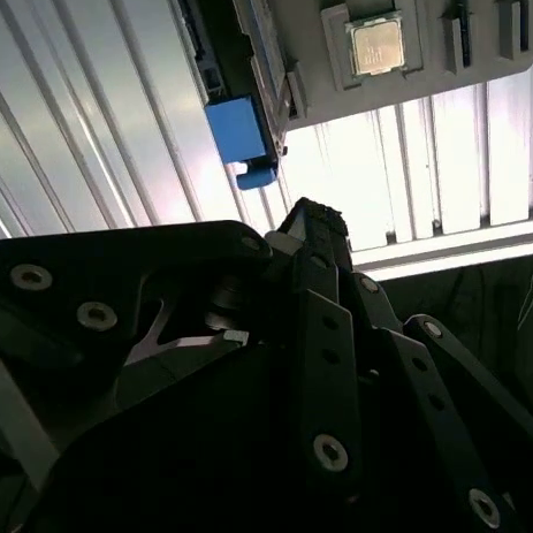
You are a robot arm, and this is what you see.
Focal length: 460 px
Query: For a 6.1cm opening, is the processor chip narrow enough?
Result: Yes.
